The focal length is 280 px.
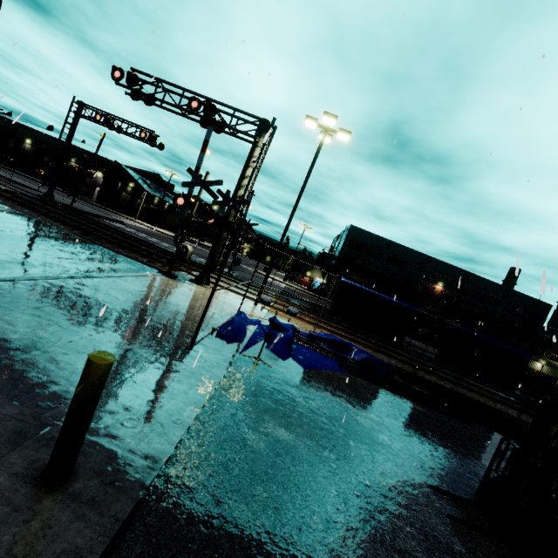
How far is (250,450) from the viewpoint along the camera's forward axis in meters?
4.09

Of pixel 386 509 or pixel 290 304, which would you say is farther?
pixel 290 304

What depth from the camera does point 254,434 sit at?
176 inches

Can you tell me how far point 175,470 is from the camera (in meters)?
3.25

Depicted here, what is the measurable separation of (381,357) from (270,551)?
13288mm

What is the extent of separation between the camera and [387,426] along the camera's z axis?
6.84m

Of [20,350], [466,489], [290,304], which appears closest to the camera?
[20,350]

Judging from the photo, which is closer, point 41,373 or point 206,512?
point 206,512

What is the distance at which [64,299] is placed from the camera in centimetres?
617

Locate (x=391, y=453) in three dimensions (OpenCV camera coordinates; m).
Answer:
(2.28, 3.53, 5.64)

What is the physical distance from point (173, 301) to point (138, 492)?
7201 mm

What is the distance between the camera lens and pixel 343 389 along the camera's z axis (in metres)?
8.18

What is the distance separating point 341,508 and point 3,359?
4863mm

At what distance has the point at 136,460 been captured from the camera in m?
3.00

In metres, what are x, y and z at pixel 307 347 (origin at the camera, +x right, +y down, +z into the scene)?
(1.08, 2.60, 10.61)

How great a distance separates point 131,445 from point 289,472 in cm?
217

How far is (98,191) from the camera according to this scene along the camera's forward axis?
48.8 m

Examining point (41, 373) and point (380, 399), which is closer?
point (41, 373)

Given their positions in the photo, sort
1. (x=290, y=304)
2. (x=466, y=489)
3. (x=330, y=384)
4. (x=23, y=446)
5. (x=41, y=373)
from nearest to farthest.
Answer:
(x=23, y=446), (x=41, y=373), (x=466, y=489), (x=330, y=384), (x=290, y=304)

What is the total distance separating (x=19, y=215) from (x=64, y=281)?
1094cm

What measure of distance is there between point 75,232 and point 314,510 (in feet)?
58.3

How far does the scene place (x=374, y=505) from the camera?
401cm

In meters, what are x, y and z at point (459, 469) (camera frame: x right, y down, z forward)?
(4.00, 4.21, 6.17)
